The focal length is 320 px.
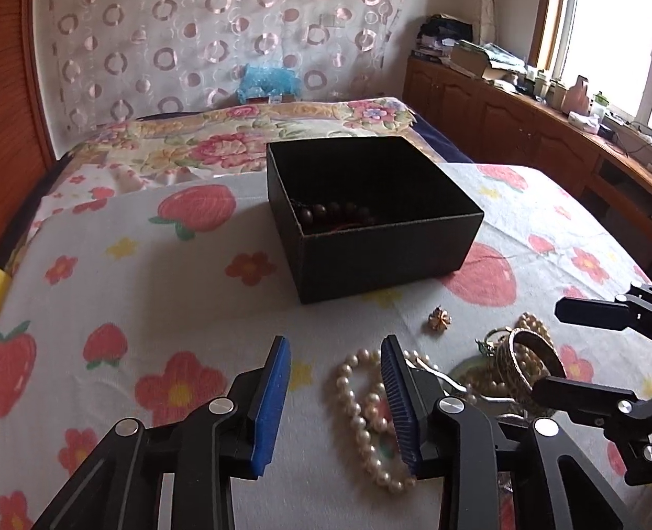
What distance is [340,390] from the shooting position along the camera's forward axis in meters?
0.164

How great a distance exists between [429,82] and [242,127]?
1354mm

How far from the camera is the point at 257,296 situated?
0.683 feet

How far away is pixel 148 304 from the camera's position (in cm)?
19.5

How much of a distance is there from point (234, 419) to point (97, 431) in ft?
0.422

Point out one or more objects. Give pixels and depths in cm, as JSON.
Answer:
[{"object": "brown beads", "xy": [334, 211], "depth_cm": 26.4}]

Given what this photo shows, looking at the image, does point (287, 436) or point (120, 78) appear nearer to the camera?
point (287, 436)

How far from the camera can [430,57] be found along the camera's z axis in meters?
1.759

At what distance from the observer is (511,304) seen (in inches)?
8.52

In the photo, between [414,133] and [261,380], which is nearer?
[261,380]

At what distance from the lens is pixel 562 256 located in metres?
0.266

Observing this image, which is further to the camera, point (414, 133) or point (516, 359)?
point (414, 133)

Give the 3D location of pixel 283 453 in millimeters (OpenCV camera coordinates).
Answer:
(-21, 92, 138)

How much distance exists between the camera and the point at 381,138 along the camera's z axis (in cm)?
27.2

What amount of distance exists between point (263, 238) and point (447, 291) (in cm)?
14.6

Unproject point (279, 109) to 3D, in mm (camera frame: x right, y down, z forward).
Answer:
(-198, -654, 1239)

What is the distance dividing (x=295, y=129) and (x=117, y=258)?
1034 mm

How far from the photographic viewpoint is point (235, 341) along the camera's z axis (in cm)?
18.3
